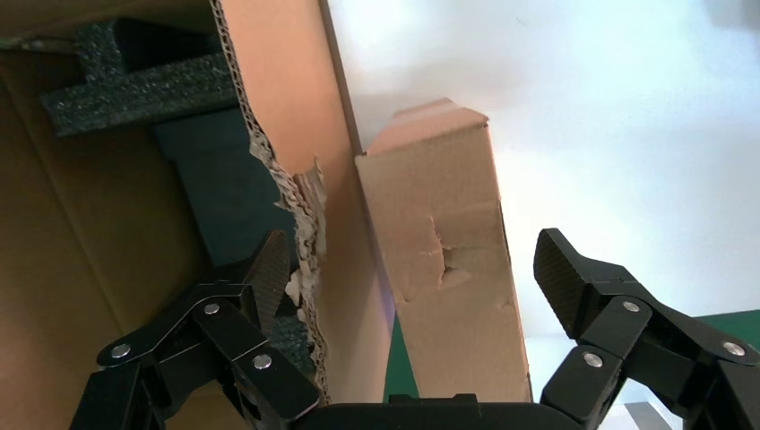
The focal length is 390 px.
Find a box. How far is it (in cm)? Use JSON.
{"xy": [426, 163], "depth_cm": 15.0}
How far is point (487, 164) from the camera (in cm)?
14.7
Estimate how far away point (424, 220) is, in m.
0.158
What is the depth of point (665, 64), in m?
0.338
